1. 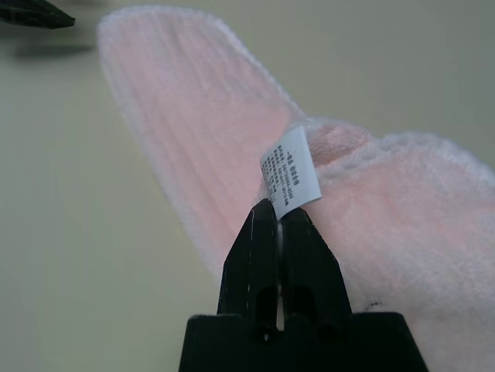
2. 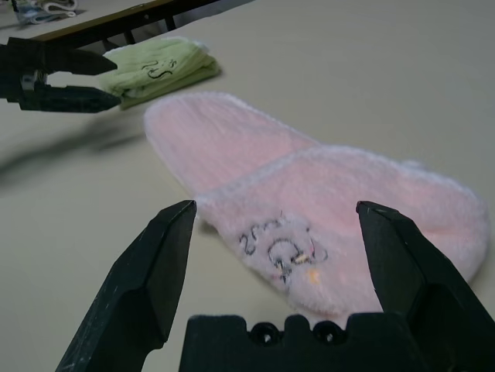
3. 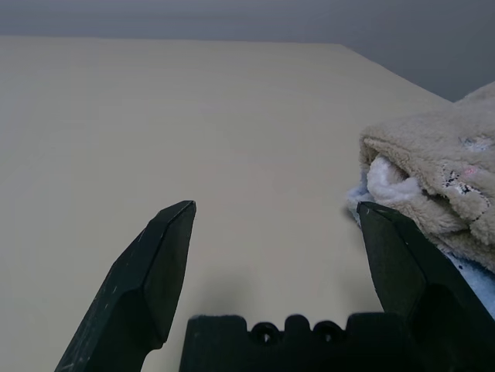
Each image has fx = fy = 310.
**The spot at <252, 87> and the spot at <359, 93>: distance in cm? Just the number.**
15.7

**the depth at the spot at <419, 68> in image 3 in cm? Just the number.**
89.1

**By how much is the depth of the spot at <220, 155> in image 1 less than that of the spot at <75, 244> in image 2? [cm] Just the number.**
4.0

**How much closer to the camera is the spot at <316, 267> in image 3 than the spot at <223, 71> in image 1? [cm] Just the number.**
8.5

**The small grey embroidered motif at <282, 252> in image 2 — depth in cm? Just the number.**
17.9

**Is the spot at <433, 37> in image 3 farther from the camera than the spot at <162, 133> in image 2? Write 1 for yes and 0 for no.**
1

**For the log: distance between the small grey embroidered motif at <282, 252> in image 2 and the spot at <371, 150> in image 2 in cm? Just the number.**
15.4

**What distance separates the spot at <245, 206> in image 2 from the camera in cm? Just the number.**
20.7

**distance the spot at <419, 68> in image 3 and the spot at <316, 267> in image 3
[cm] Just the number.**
95.9

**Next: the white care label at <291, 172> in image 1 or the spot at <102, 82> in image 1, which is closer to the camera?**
white care label at <291, 172> in image 1

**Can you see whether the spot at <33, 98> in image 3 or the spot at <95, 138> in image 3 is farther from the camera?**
spot at <33, 98> in image 3

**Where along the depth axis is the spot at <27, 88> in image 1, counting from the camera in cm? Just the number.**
23.5

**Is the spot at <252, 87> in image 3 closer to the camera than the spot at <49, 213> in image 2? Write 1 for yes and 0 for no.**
0

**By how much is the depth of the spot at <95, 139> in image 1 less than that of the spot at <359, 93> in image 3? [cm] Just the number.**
22.3

